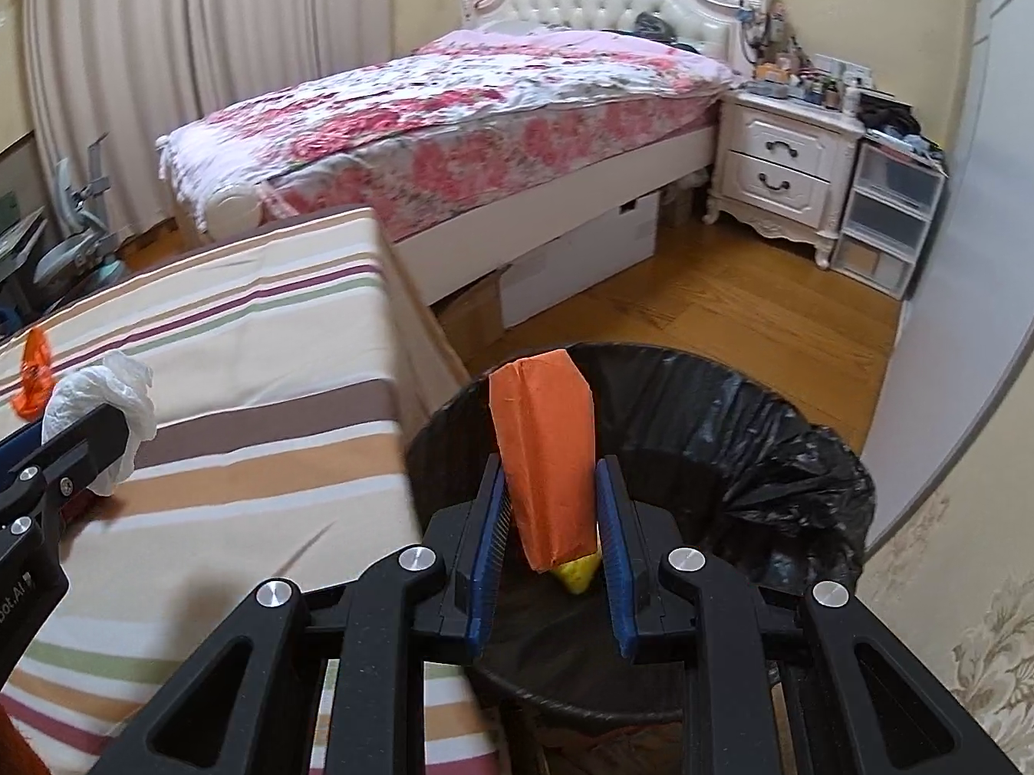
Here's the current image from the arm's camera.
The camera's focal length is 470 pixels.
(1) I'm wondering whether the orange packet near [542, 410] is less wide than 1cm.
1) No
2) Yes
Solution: 1) No
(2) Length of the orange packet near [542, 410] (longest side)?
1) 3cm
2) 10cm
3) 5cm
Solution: 3) 5cm
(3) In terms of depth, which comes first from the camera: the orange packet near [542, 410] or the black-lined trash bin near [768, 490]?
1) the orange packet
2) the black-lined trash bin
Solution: 1) the orange packet
